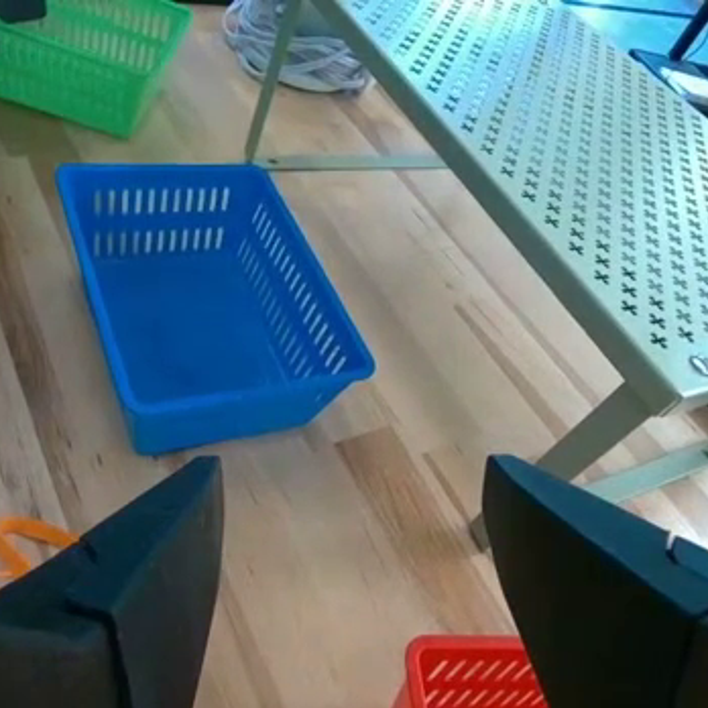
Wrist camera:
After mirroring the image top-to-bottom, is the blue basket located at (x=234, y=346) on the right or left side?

left

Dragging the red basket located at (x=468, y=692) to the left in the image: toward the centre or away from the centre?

toward the centre

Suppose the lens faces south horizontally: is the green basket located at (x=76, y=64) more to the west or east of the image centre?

east

